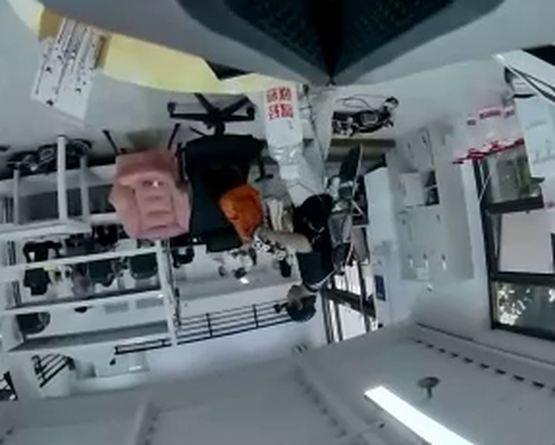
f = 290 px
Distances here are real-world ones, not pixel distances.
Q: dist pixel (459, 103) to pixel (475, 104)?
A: 0.15 meters.
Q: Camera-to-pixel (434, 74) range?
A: 1.85 meters.
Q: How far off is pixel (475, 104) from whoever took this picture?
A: 2.26 meters.
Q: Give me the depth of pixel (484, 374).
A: 2.52 meters.
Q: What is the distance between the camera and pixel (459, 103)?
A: 2.33 meters.
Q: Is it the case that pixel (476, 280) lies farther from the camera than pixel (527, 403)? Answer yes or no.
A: Yes.
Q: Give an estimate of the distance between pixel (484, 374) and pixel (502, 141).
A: 2.52 meters.
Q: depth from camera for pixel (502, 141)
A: 2.13 meters.
